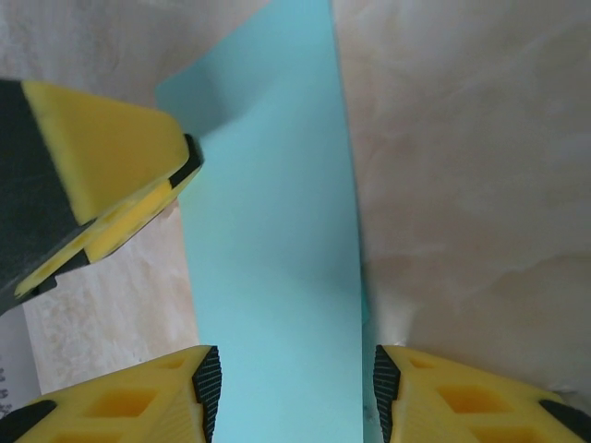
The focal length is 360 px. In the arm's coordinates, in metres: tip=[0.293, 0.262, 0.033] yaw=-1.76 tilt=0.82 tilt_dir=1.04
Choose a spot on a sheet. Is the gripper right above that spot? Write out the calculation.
Sheet: at (277, 231)
Going straight down, the gripper lands at: (350, 332)
Error right in the picture ≈ -0.031 m
Error up in the picture ≈ 0.027 m
Picture right, in the arm's axes = (cos(yaw), sin(yaw)) = (cos(-1.76), sin(-1.76)) = (-0.188, -0.982)
Picture up, in the arm's axes = (-sin(yaw), cos(yaw)) = (0.982, -0.188)
Move = error right × picture right + error up × picture up = -0.031 × (-0.188, -0.982) + 0.027 × (0.982, -0.188) = (0.032, 0.025) m
Goal = tip + move = (0.293, 0.262) + (0.032, 0.025) = (0.325, 0.287) m
Length of the move = √(0.032² + 0.025²) = 0.041 m
Lined up (within 0.02 m)? 0.041 ≥ 0.02, so no
